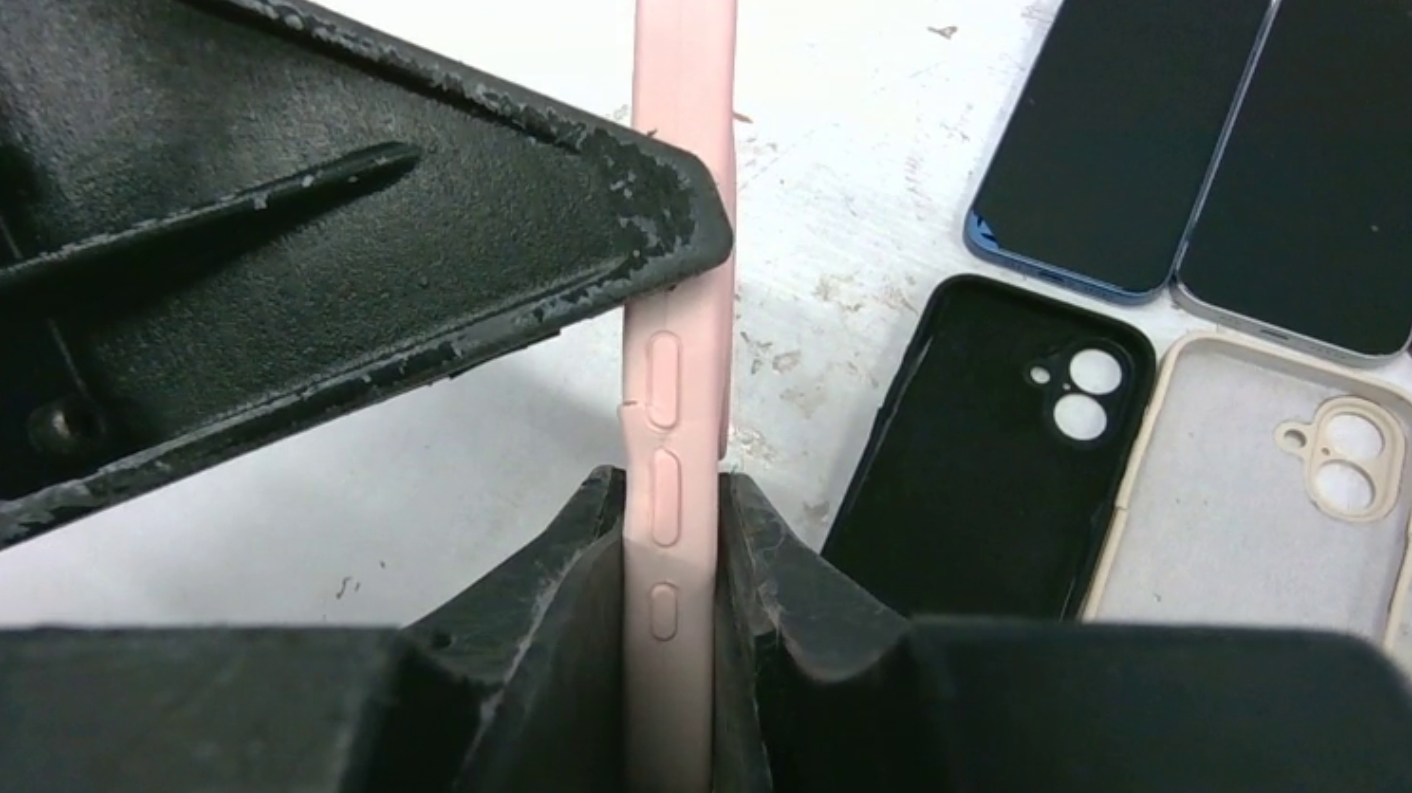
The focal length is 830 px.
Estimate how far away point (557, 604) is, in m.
0.084
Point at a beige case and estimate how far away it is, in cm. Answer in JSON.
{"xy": [1236, 501], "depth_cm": 25.2}
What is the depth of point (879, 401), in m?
0.287
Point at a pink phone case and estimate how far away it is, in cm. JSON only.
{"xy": [676, 387], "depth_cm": 9.7}
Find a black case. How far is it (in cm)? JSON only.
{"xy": [989, 463], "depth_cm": 26.9}
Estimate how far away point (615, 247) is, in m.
0.091
